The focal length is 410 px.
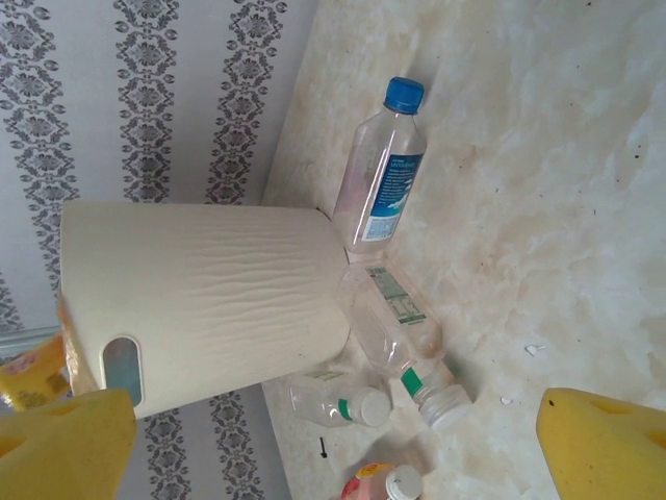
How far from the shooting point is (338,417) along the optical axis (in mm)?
469

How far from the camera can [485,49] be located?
30.3 centimetres

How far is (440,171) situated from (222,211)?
0.857 feet

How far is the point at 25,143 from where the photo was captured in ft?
1.809

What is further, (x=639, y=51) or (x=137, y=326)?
(x=137, y=326)

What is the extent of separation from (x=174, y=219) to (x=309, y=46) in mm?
305

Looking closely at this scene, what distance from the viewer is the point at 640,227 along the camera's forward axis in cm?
22.2

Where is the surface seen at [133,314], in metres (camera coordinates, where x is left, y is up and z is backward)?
(0.184, -0.055, -0.374)

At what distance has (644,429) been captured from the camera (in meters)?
0.070

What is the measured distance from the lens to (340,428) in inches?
22.14

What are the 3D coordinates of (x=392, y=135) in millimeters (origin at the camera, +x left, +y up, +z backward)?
(-51, 101, -349)

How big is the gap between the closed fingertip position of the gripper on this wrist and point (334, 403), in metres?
0.400

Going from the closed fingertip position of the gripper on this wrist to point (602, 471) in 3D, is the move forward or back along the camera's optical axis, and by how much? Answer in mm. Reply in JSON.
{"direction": "back", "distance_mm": 20}

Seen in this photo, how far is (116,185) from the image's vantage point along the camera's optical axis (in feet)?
2.145

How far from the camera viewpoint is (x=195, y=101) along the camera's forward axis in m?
0.591

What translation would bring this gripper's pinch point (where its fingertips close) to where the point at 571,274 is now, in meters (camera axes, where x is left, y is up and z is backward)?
(-0.151, 0.023, -0.165)

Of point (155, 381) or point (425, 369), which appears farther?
point (155, 381)

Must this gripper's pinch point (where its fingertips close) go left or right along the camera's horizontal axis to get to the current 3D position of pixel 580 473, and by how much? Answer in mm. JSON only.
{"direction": "right", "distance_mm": 48}

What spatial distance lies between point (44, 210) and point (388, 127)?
0.585m

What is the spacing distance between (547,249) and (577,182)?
46 mm

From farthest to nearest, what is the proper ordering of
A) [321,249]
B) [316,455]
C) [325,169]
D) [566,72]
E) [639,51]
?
[316,455] > [325,169] > [321,249] > [566,72] > [639,51]

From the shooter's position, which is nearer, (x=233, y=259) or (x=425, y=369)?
(x=425, y=369)

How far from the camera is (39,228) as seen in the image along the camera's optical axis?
0.665 m

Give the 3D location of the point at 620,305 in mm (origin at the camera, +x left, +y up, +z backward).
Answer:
(-166, -30, -234)

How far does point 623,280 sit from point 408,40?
10.90 inches

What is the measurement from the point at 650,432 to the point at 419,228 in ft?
1.054

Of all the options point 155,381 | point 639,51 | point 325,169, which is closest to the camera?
point 639,51
